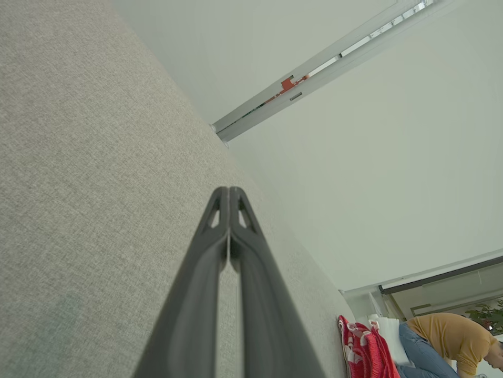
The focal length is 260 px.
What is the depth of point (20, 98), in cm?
17.7
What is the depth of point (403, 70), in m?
0.628
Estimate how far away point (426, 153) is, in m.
0.749
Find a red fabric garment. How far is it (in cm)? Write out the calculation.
Position in the image: (368, 358)
Endpoints: (344, 352), (386, 344)
Apparent span = √((386 − 344)² + (352 − 344)²) = 43 px
Real span ≈ 7.1 cm
Distance = focal length × real span ÷ apparent span = 260 × 7.1 ÷ 43 = 42.9 cm
